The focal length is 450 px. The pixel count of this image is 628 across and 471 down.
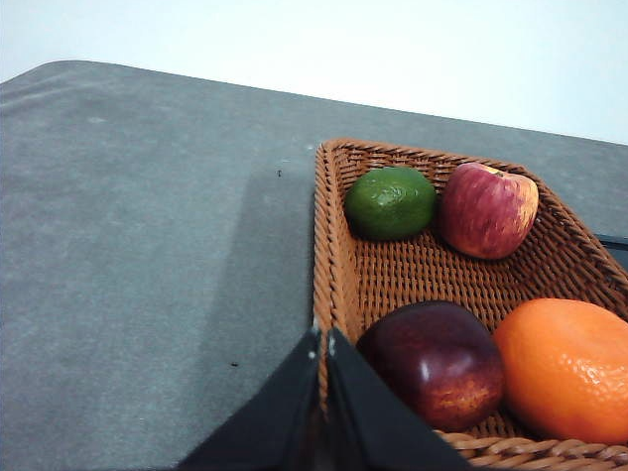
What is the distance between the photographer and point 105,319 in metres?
0.272

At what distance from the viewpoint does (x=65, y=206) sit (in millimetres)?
362

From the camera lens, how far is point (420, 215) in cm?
34.6

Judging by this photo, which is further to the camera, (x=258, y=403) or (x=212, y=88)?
(x=212, y=88)

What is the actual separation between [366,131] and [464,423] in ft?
1.572

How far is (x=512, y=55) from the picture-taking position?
665 millimetres

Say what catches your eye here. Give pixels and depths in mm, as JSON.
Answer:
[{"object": "dark red fruit", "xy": [434, 361], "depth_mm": 190}, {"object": "orange", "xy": [567, 365], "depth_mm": 203}, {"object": "green fruit", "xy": [391, 201], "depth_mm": 331}, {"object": "red apple", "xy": [488, 210], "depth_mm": 324}]

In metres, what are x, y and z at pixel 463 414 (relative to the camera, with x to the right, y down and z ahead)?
(0.063, 0.076, 0.189)

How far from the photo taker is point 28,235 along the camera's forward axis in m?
0.326

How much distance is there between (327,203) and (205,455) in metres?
0.235

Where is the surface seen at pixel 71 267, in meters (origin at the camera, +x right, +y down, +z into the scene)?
(-0.160, 0.021, 0.306)

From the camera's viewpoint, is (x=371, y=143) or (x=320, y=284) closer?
(x=320, y=284)

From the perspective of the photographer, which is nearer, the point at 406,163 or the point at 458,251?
the point at 458,251

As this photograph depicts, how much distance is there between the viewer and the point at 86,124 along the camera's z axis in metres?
0.498

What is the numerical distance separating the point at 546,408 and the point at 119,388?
0.207 metres

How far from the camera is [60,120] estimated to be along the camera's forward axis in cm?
49.5

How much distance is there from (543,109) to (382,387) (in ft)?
2.455

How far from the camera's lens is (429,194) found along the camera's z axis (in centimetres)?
34.8
